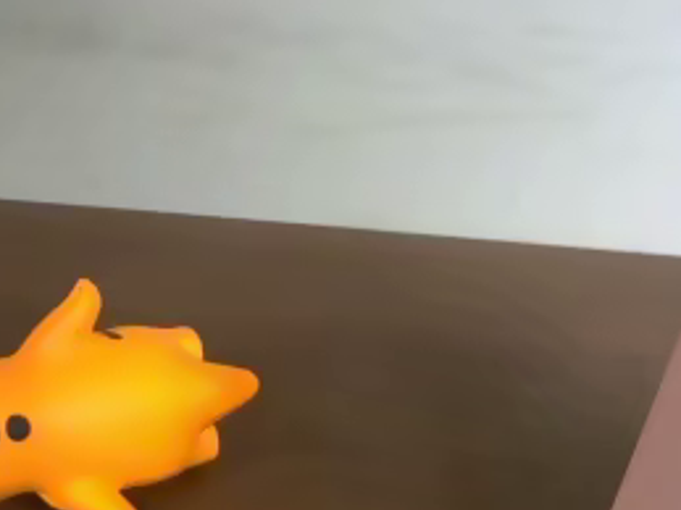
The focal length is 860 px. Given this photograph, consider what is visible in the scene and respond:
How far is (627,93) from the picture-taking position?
605 mm

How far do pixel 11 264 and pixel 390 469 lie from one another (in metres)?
0.28

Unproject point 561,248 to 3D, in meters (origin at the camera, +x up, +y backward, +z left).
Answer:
(0.003, -0.647, -0.150)

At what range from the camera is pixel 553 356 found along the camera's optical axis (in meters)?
0.51

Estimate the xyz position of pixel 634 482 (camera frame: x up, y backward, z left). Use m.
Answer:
(-0.088, -0.351, -0.110)

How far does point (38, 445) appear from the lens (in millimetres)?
305

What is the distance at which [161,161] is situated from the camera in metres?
0.61

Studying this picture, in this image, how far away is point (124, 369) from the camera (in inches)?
12.88

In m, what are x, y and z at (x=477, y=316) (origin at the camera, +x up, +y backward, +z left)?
(-0.038, -0.539, -0.078)

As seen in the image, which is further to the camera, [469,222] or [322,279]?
[469,222]

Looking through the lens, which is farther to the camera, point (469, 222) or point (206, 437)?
point (469, 222)

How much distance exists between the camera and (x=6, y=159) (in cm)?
60.2

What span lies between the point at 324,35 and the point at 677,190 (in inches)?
10.26

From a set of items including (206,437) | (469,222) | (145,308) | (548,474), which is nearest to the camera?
(206,437)

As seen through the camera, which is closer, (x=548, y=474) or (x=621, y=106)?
(x=548, y=474)

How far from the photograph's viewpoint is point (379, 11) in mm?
574

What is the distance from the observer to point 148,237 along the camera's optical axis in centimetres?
58.6

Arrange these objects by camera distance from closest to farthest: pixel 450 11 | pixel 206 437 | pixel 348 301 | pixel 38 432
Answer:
1. pixel 38 432
2. pixel 206 437
3. pixel 348 301
4. pixel 450 11

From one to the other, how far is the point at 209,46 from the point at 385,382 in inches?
10.35

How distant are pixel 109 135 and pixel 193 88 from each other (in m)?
0.07

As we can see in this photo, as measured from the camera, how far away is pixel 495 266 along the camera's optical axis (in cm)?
60.6

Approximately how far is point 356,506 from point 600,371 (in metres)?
0.19

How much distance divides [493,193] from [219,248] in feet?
0.64
